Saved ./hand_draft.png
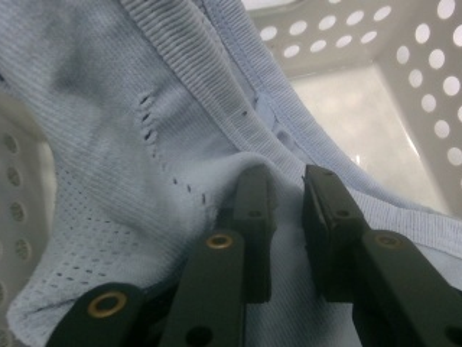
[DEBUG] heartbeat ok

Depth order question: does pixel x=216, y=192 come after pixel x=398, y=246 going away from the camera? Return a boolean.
True

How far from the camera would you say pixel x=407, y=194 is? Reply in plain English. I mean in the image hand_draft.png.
The camera is 159 mm from pixel x=407, y=194.

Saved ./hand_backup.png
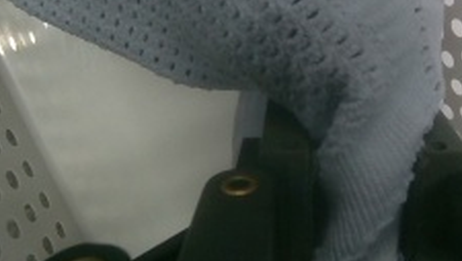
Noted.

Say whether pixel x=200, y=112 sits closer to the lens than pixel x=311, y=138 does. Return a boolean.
False

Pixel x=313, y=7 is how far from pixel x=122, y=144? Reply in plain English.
Around 170 mm, point to point.

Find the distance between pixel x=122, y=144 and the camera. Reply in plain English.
Its depth is about 229 mm.

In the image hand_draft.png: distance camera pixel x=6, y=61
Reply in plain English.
Roughly 83 mm from the viewpoint.

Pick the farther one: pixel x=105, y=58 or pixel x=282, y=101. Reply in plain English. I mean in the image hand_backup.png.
Pixel x=105, y=58 is the more distant one.

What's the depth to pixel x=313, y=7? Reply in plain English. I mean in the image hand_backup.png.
Roughly 75 mm from the viewpoint.

